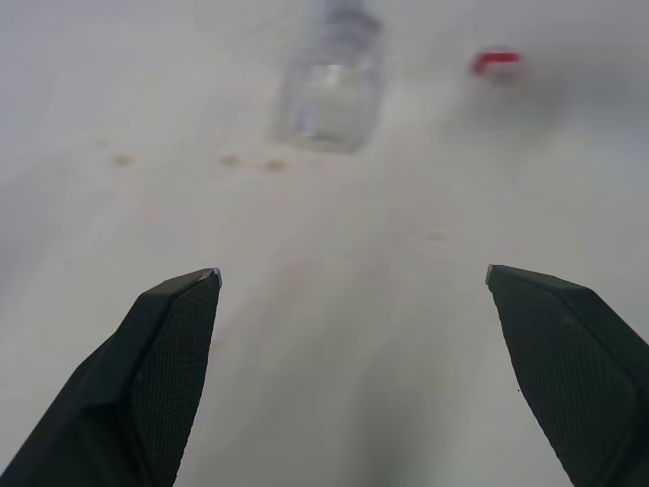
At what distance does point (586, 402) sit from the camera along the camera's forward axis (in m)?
0.066

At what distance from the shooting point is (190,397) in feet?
0.249

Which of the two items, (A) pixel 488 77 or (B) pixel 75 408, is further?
(A) pixel 488 77

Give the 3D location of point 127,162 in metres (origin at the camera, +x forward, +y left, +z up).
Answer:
(0.244, 0.123, 0.051)

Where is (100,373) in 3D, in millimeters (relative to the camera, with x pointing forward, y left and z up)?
(60, 35, -19)

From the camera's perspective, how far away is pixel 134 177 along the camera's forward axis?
0.778 ft

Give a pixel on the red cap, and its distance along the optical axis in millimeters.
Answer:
[496, 58], 324 millimeters

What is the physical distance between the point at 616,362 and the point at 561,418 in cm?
1.8

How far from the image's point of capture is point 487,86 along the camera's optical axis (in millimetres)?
302

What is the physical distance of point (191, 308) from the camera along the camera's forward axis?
82mm

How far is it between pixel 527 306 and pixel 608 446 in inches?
1.16

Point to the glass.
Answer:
(330, 96)

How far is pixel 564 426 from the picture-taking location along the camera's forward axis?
7.2 cm

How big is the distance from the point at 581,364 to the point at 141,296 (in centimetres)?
8.0

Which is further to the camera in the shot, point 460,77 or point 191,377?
point 460,77

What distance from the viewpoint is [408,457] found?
0.135m

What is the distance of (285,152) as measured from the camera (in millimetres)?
255

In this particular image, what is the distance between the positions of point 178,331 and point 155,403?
1.4 centimetres

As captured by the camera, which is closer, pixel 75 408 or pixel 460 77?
pixel 75 408
